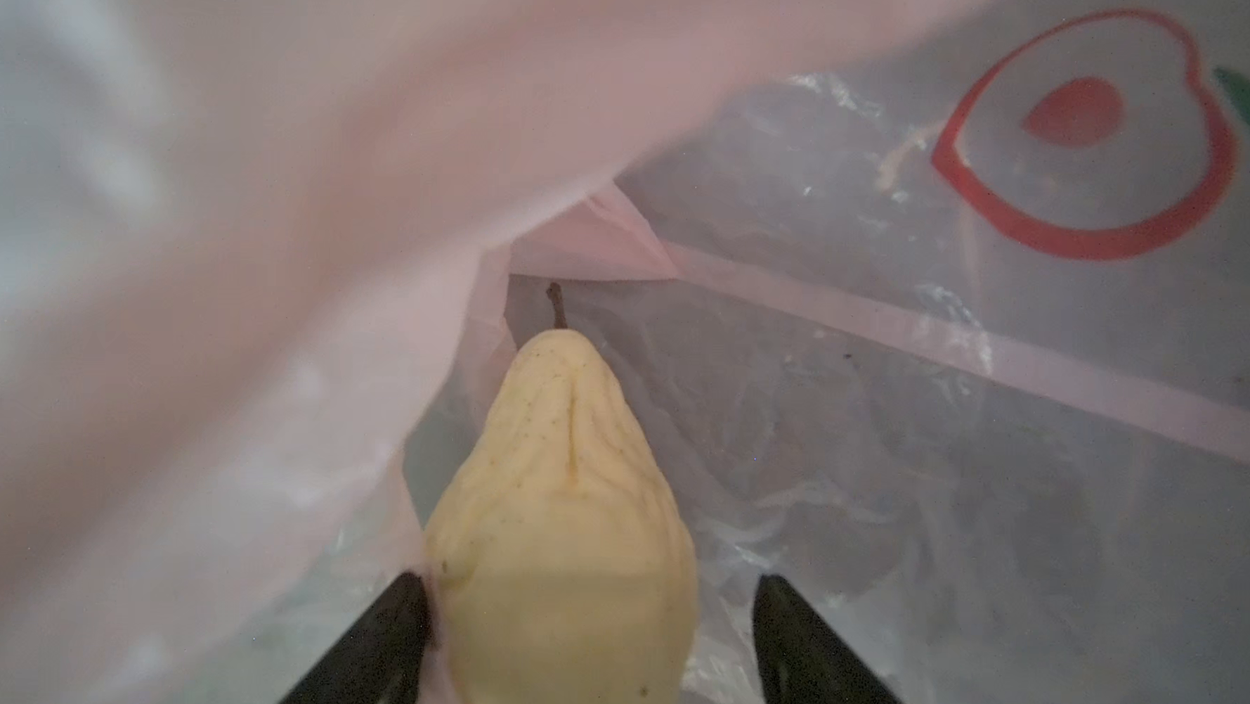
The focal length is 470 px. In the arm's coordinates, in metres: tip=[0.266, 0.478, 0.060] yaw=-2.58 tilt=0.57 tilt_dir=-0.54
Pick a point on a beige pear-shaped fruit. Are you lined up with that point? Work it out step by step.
Beige pear-shaped fruit: at (570, 472)
Where the gripper would land: (601, 595)
Gap right in the picture: about -0.003 m
Gap up in the picture: about 0.025 m
Picture right, in the arm's axes = (cos(yaw), sin(yaw)) = (cos(-2.58), sin(-2.58)) = (-0.846, -0.533)
Picture up, in the arm's axes = (-sin(yaw), cos(yaw)) = (0.533, -0.846)
Move = gap right * picture right + gap up * picture up = -0.003 * (-0.846, -0.533) + 0.025 * (0.533, -0.846) = (0.016, -0.020) m
New position = tip + move = (0.266, 0.478) + (0.016, -0.020) = (0.282, 0.458) m
Distance to move = sqrt(0.016^2 + (-0.020)^2) = 0.026 m
Lined up (within 0.02 m)? 0.026 >= 0.02, so no
